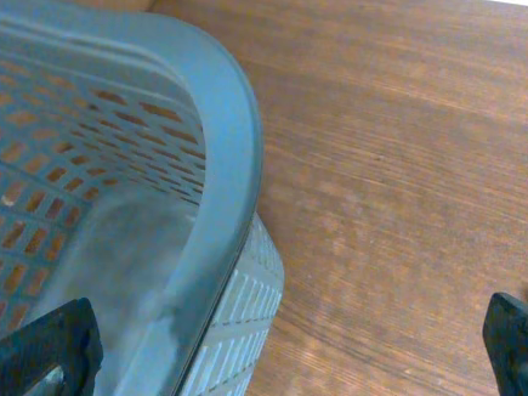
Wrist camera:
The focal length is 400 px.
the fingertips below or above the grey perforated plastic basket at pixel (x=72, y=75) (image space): below
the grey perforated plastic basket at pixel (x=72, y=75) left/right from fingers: left by 116 mm
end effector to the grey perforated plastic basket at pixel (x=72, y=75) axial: 137 mm
